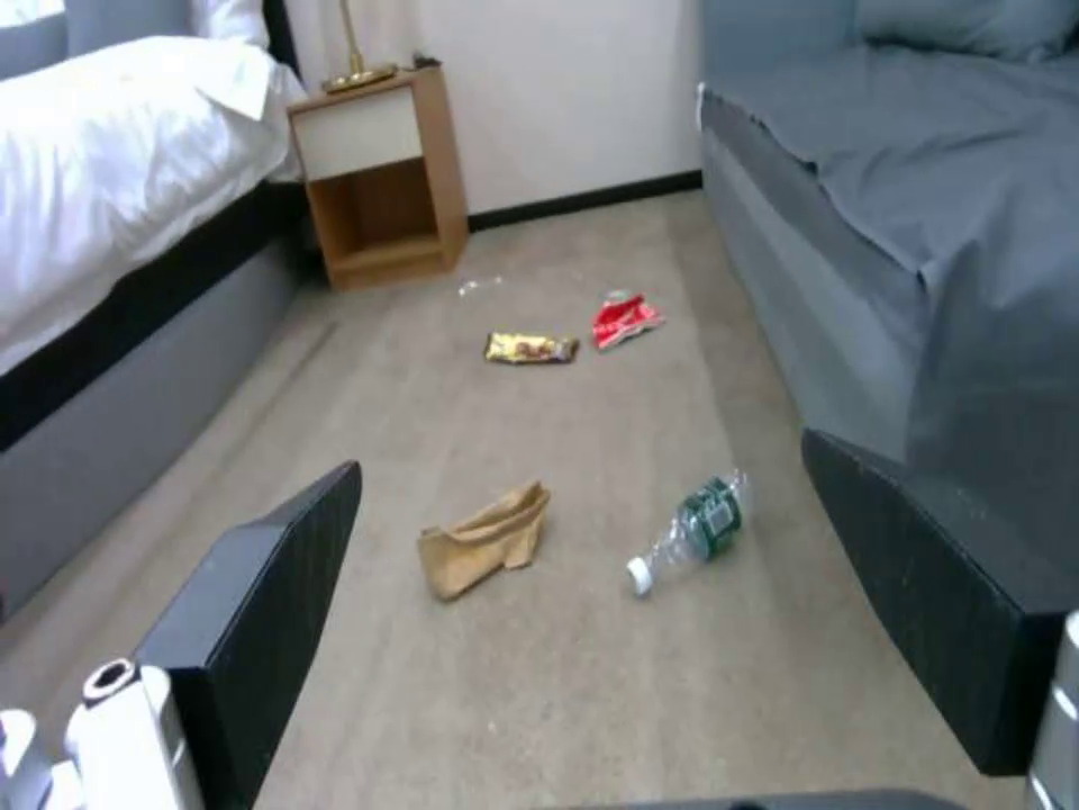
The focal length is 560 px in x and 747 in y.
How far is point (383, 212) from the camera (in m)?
1.98
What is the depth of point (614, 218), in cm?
180.7
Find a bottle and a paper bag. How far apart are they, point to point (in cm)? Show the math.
Bottle: at (695, 530), depth ≈ 66.9 cm
Paper bag: at (486, 540), depth ≈ 74.7 cm
Offset in the image plane ≈ 26.0 cm
Depth offset = 74.7 - 66.9 = 7.8 cm
Distance = √(offset in the image plane² + depth offset²) = √(26.0² + 7.8²) = 27.1 cm
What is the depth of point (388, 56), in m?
1.82
